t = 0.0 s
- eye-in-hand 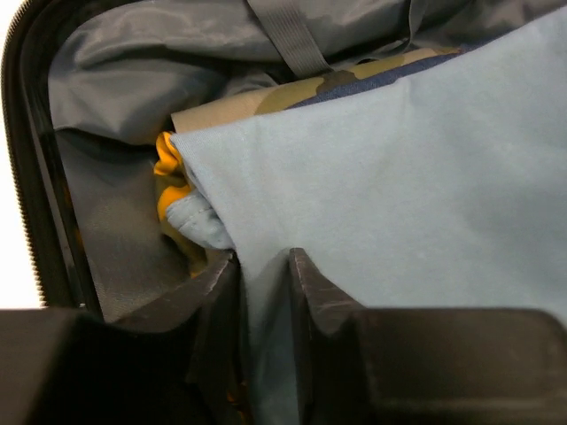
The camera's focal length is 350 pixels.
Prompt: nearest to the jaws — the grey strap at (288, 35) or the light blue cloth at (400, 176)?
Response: Closest is the light blue cloth.

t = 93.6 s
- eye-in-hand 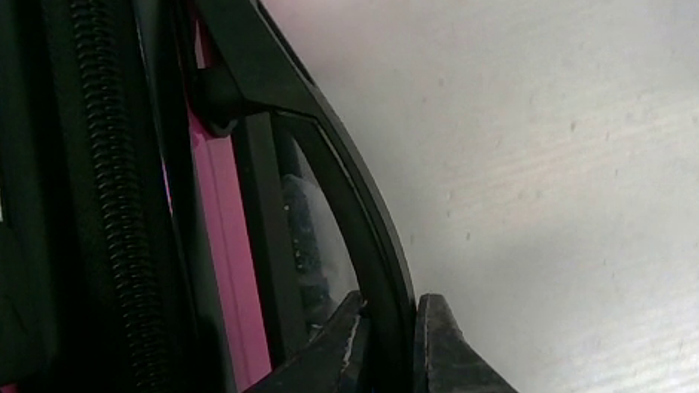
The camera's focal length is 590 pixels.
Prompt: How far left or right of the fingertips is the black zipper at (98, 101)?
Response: It's 62mm left.

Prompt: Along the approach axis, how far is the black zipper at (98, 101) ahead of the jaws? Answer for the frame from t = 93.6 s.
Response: 16mm more.

